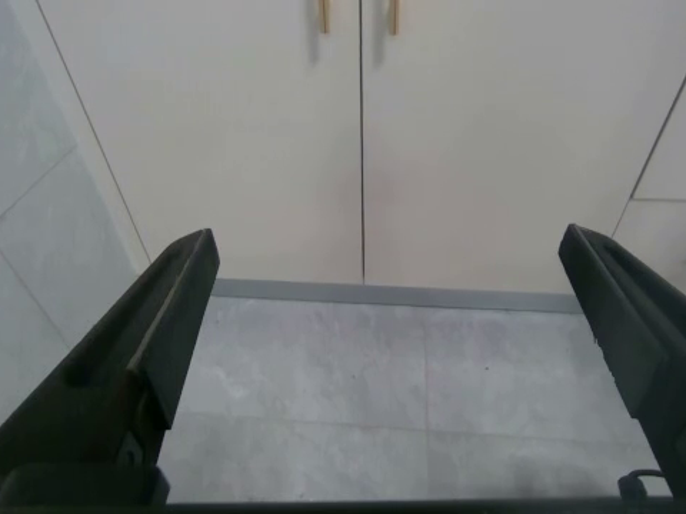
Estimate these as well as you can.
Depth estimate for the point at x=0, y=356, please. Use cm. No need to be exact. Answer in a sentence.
The z-distance from the camera to the point at x=0, y=356 is 62 centimeters.
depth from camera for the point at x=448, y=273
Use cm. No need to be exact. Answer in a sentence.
The estimated depth of the point at x=448, y=273 from the camera is 88 centimeters.
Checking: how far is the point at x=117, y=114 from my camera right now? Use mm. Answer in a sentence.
The estimated depth of the point at x=117, y=114 from the camera is 705 millimeters.
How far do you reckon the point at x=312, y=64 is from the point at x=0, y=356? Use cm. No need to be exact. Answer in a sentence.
In the real scene, the point at x=312, y=64 and the point at x=0, y=356 are separated by 56 centimeters, point to point.
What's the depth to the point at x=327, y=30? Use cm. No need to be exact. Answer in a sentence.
From the viewpoint of this photo, the point at x=327, y=30 is 58 centimeters away.
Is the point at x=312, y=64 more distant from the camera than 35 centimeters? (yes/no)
yes
